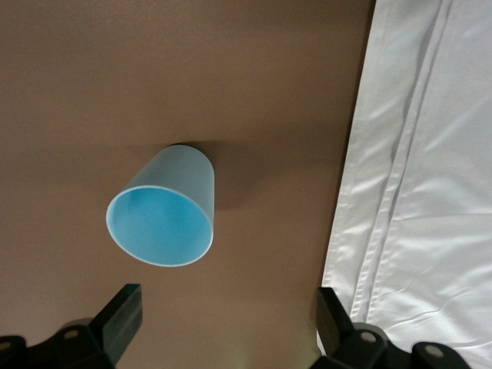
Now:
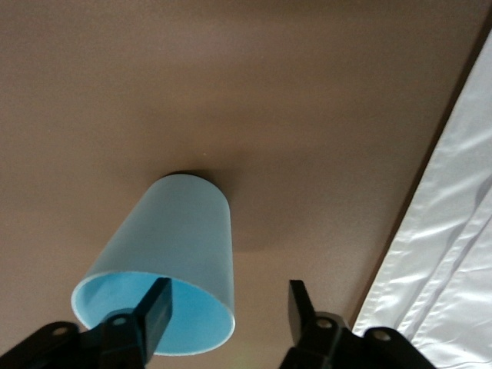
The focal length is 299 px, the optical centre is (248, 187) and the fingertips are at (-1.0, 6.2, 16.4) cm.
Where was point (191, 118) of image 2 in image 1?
[185, 102]
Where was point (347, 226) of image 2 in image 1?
[303, 184]
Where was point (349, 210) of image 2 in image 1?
[302, 170]
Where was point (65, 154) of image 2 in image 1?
[95, 133]
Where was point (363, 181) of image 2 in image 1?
[308, 146]
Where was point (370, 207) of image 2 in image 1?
[318, 166]
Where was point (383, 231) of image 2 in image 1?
[331, 186]
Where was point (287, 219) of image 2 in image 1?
[257, 180]
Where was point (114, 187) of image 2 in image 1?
[130, 158]
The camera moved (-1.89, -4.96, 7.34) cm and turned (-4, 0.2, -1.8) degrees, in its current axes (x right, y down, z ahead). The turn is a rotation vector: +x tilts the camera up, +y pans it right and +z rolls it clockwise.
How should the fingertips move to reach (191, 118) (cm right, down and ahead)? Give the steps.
Match in image 1: (185, 102)
Lens distortion: small
Without the rotation = (185, 102) rotated by (4, -0.2, 1.8) degrees = (186, 77)
Parallax in y = 77 - 118 = -41 px
Pixels from centre = 77 - 187 = -110 px
Depth = (focal length * move down - pixels from centre * move ahead) / parallax = (299 * (-4.96) - (-110) * 7.34) / (-41) = (-1483.04 - (-807.4)) / (-41) = -675.64 / (-41) = 16.5 cm
Right of the camera = (x - centre x) * depth / focal length = (191 - 248) * 16.5 / 299 = -3.1 cm
Down from the camera = (y - centre y) * depth / focal length = (118 - 187) * 16.5 / 299 = -3.8 cm
From the fingertips = (right, down, depth) - fingertips = (-3.1, -3.8, 16.5) - (-1.0, 6.2, 16.4) = (-2.1, -10.0, 0.1) cm
Is that point where the fingertips would close? no
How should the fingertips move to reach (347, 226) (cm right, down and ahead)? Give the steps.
Match in image 1: (303, 184)
Lens distortion: small
Without the rotation = (303, 184) rotated by (4, -0.2, 1.8) degrees = (302, 165)
Parallax in y = 165 - 226 = -61 px
Pixels from centre = 165 - 187 = -22 px
Depth = (focal length * move down - pixels from centre * move ahead) / parallax = (299 * (-4.96) - (-22) * 7.34) / (-61) = (-1483.04 - (-161.48)) / (-61) = -1321.56 / (-61) = 21.7 cm
Right of the camera = (x - centre x) * depth / focal length = (347 - 248) * 21.7 / 299 = 7.2 cm
Down from the camera = (y - centre y) * depth / focal length = (226 - 187) * 21.7 / 299 = 2.8 cm
From the fingertips = (right, down, depth) - fingertips = (7.2, 2.8, 21.7) - (-1.0, 6.2, 16.4) = (8.2, -3.4, 5.3) cm
Is that point where the fingertips would close? no
